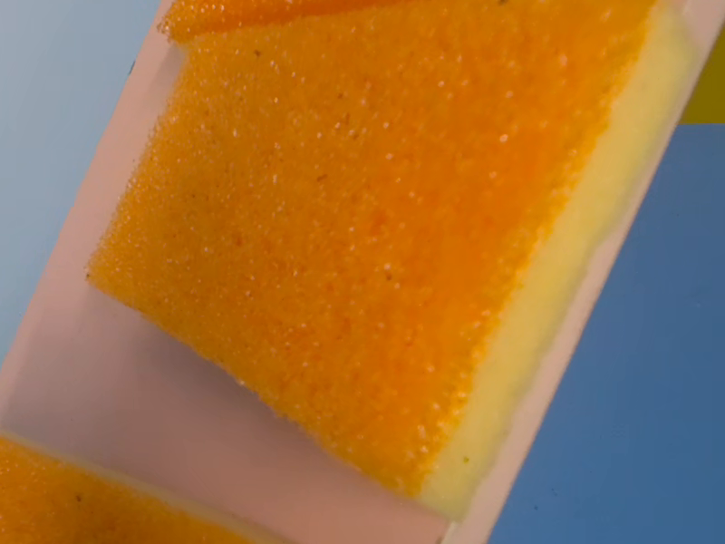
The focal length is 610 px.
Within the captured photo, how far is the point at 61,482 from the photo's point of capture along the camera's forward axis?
106 millimetres

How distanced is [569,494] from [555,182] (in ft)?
0.956

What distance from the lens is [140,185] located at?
15.0 cm

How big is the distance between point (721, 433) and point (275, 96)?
0.283 metres

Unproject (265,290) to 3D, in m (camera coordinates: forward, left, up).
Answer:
(0.112, 0.019, -0.004)

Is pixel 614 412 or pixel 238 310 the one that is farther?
pixel 614 412

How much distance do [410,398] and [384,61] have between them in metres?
0.057

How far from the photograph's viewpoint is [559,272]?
93 mm

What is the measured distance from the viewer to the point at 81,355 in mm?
154

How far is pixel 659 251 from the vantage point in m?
0.375

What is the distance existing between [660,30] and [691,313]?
28.9 centimetres

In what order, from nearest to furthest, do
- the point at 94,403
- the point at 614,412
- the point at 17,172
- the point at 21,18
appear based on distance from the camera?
the point at 94,403, the point at 21,18, the point at 17,172, the point at 614,412

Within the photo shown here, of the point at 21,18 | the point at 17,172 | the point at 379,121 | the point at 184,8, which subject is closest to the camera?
the point at 379,121

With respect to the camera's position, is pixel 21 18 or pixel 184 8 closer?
pixel 184 8

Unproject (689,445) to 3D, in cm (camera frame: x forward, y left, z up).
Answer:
(32.8, -14.6, -7.9)

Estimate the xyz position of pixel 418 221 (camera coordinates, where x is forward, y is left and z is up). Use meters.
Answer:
(0.100, -0.007, 0.006)

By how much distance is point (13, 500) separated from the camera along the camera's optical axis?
11.0cm

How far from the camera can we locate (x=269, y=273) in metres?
0.114

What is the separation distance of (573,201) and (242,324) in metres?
0.056

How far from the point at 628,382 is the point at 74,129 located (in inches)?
12.74

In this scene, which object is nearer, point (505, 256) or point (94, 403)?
point (505, 256)

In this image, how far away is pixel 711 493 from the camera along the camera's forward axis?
316 mm

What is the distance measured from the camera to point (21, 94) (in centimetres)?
30.3
